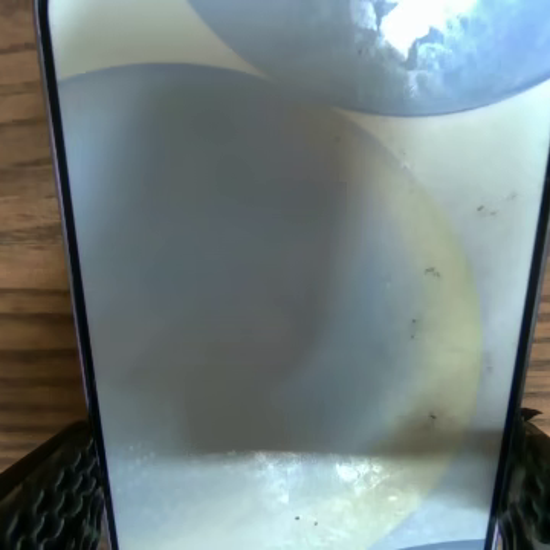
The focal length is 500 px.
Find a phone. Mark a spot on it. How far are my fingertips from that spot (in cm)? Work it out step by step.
Where the fingertips would meet: at (277, 451), depth: about 9.5 cm
Phone: at (309, 144), depth: about 7.4 cm
Forward = object depth - fingertip depth = 7.4 - 9.5 = -2.1 cm
Right of the fingertips: about 0.5 cm
Down from the fingertips: about -5.3 cm
Total distance = sqrt(forward^2 + right^2 + down^2) = sqrt((-2.1)^2 + 0.5^2 + (-5.3)^2) = 5.7 cm
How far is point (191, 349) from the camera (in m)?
0.083
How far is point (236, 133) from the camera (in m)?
0.073
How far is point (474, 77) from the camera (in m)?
0.070
